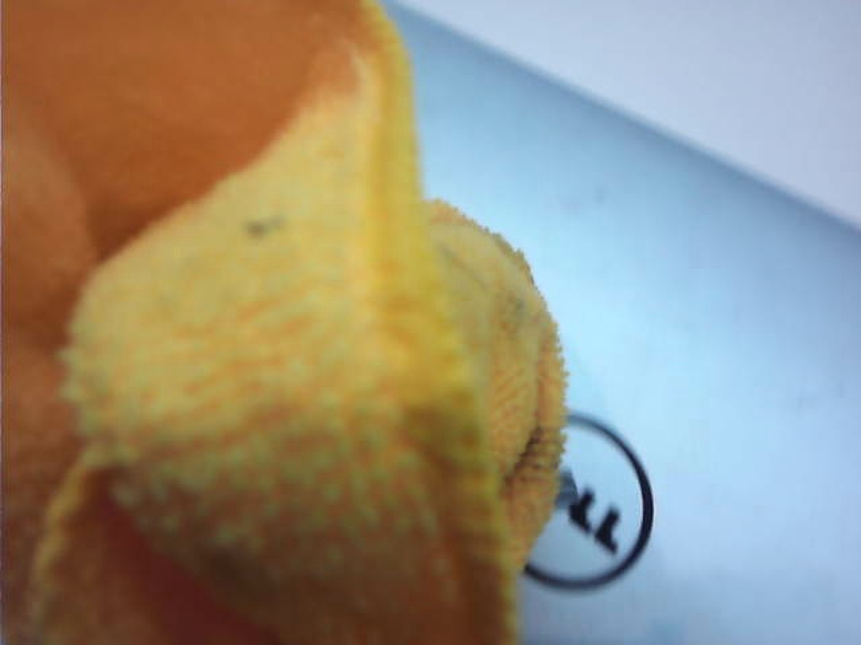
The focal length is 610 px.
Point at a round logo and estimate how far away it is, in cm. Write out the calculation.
Pixel: (593, 540)
Edges: (577, 589), (620, 436)
Apparent size = √((620 − 577)² + (589 − 436)²) = 159 px
Real size ≈ 3.8 cm
Depth = focal length × real size / apparent size = 610 × 3.8 / 159 = 14.6 cm
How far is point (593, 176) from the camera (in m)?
0.190
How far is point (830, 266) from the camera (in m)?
0.170
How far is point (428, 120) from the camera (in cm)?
20.6
